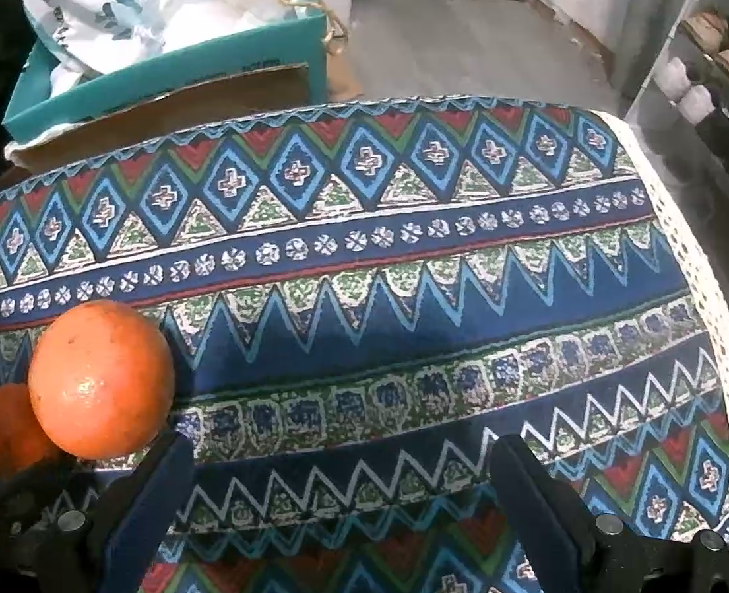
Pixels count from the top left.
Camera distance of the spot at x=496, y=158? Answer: 21.2 cm.
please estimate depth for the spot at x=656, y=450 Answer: 14.7 cm.
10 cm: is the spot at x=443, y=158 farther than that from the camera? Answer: Yes.
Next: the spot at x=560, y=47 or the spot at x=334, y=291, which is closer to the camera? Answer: The spot at x=334, y=291.
